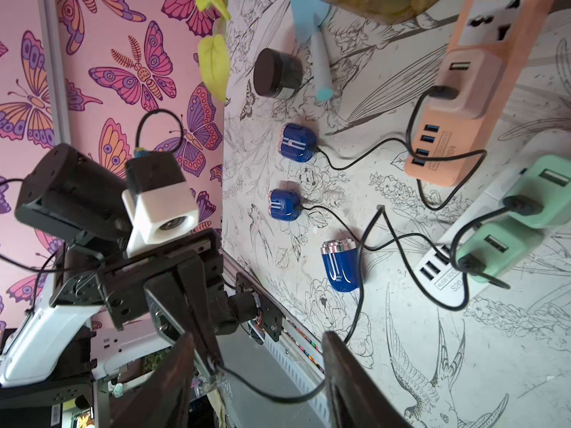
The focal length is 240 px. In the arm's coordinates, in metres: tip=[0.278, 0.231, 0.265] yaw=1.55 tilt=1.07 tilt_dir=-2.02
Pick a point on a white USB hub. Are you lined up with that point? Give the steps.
White USB hub: at (439, 266)
Spot straight below the gripper: (491, 255)
Offset right in the picture ~ -0.029 m
Offset up in the picture ~ -0.014 m
Picture right, in the arm's axes = (cos(yaw), sin(yaw)) = (cos(1.55), sin(1.55)) = (0.021, 1.000)
Picture up, in the arm's axes = (-sin(yaw), cos(yaw)) = (-1.000, 0.021)
Move = offset right * picture right + offset up * picture up = -0.029 * (0.021, 1.000) + (-0.014) * (-1.000, 0.021) = (0.013, -0.029) m
Target = tip + move = (0.278, 0.231) + (0.013, -0.029) = (0.291, 0.202) m
Distance to move = sqrt(0.013**2 + (-0.029)**2) = 0.032 m
Lined up (within 0.02 m)? 0.032 >= 0.02, so no
